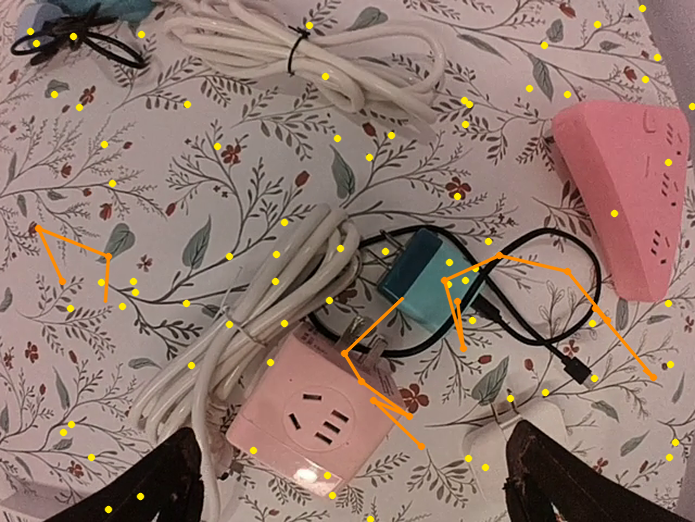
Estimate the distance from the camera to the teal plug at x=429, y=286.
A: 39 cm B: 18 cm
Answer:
B
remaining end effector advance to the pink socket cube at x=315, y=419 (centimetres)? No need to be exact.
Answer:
4 cm
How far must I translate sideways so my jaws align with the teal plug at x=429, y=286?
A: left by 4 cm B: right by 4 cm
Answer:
B
